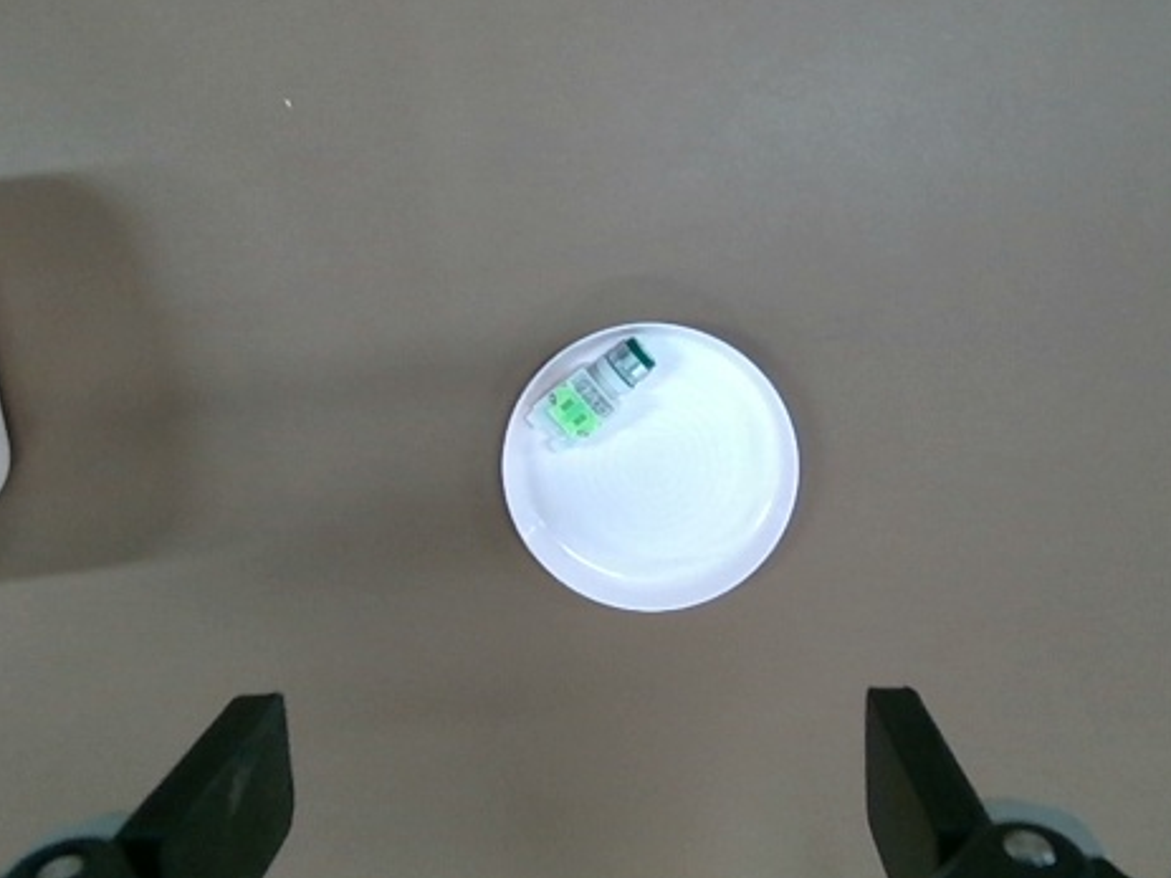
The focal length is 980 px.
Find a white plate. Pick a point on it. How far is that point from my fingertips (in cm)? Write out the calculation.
Where the fingertips would meet: pixel (578, 709), depth ≈ 16.4 cm
White plate: pixel (656, 514), depth ≈ 62.7 cm
Forward = object depth - fingertip depth = 62.7 - 16.4 = 46.3 cm
Right of the fingertips ≈ 1.9 cm
Down from the fingertips ≈ 4.4 cm
Straight-line distance = sqrt(forward^2 + right^2 + down^2) = sqrt(46.3^2 + 1.9^2 + 4.4^2) = 46.5 cm
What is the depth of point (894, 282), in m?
0.605
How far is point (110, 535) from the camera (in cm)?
64.3
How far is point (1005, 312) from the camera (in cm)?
60.6
